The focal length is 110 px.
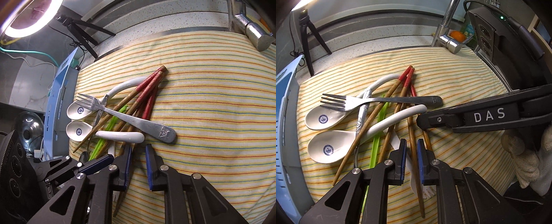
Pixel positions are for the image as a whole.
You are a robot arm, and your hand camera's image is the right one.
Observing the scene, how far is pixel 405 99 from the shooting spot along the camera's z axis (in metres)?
0.143

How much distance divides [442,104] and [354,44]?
0.349 meters

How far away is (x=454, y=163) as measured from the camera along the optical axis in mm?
127

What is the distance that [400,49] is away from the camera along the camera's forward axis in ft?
0.687

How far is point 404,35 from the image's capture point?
326 mm

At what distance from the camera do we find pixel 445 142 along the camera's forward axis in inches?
5.47

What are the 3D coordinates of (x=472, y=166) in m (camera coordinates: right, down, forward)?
(0.089, 0.078, 0.125)

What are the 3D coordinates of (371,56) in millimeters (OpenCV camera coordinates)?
(-85, -121, 184)

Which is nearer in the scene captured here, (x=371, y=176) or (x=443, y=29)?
(x=371, y=176)

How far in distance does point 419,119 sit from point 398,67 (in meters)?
0.111

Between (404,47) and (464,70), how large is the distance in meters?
0.190

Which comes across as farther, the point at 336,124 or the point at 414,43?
the point at 414,43

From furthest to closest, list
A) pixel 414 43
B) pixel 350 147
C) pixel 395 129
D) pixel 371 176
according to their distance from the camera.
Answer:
pixel 414 43 > pixel 395 129 > pixel 350 147 > pixel 371 176

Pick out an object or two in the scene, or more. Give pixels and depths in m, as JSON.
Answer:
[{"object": "striped cloth", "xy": [457, 82], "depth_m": 0.195}]

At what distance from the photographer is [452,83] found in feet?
0.625

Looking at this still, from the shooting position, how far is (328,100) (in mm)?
129

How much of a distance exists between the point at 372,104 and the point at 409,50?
0.161 m

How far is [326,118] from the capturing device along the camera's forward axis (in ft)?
0.366
